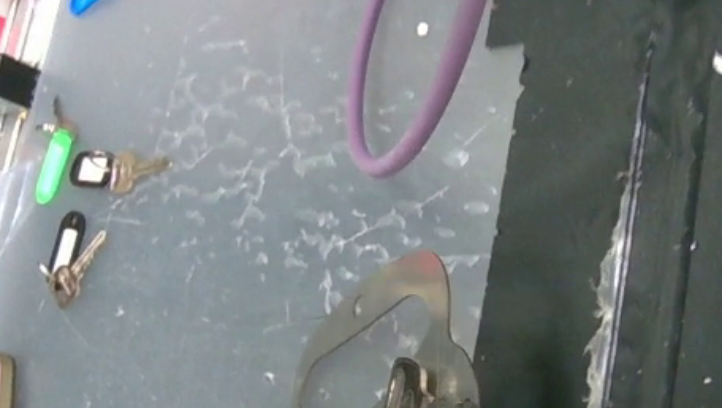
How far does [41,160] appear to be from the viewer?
492mm

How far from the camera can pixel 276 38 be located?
363 millimetres

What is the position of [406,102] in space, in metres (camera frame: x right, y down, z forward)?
(0.020, -0.042, 0.291)

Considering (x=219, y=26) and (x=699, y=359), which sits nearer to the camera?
(x=699, y=359)

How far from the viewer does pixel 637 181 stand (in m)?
0.217

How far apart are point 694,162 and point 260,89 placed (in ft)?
0.726

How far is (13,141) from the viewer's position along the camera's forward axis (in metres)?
0.531

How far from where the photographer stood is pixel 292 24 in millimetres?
358

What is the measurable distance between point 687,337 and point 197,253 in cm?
24.3

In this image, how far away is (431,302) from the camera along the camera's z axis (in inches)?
9.91

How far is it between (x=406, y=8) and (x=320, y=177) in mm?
82

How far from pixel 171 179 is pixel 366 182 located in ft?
0.462

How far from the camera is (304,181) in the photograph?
319 mm

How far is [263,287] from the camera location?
318 mm

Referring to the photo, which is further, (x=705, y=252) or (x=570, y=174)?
(x=570, y=174)

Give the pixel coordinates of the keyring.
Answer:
[406,388]

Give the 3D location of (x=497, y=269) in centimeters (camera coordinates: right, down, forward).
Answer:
(4.9, 2.3, 23.9)

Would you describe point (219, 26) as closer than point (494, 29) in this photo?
No
